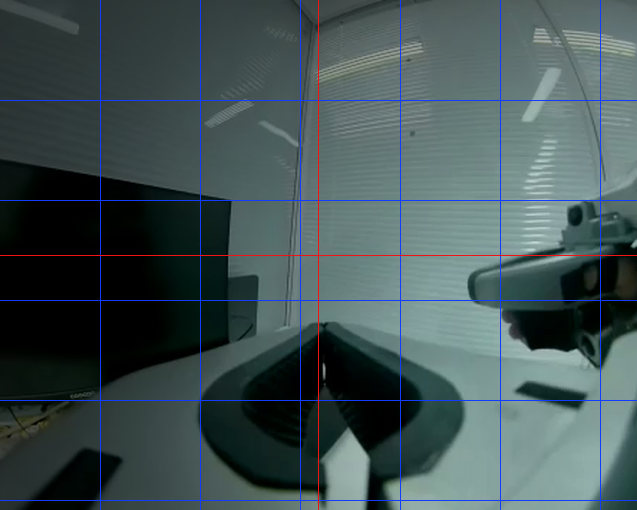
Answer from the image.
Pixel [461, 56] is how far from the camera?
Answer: 51.9 cm
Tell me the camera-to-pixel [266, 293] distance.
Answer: 82.9 cm
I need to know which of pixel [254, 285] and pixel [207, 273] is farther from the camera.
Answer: pixel [254, 285]
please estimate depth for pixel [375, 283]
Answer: 76.5 cm
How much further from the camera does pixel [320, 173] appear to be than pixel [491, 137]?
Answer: 32.8 cm
